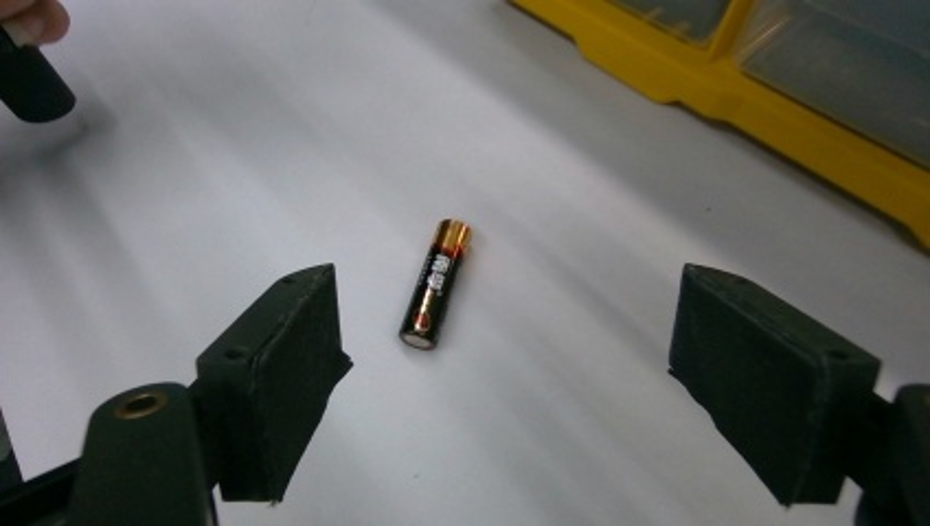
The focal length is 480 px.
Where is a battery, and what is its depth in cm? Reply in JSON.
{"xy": [424, 316], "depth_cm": 16.4}
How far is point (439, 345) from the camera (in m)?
0.170
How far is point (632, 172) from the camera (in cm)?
20.8
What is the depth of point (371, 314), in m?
0.177
